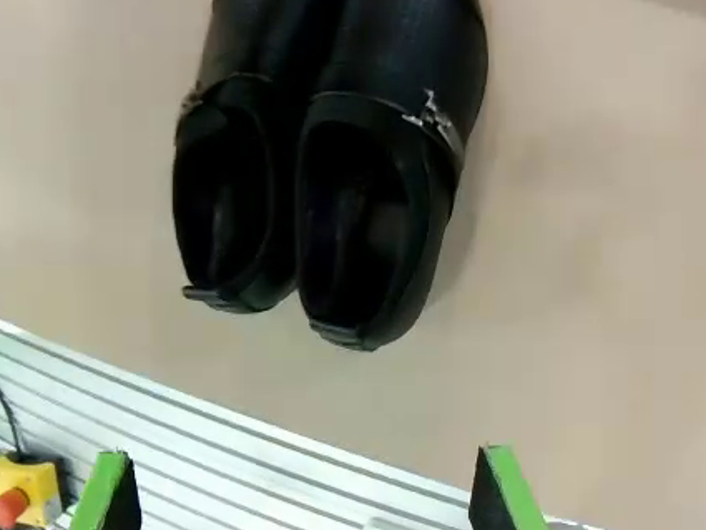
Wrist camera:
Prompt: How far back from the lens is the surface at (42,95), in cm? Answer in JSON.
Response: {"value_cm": 43}

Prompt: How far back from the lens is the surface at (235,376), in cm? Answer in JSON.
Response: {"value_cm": 41}

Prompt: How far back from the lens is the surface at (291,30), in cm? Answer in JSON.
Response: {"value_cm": 31}

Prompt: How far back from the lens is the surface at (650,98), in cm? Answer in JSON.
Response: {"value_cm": 32}

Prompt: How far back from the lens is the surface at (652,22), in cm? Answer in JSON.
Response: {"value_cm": 32}

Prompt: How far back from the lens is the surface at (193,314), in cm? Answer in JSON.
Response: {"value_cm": 41}

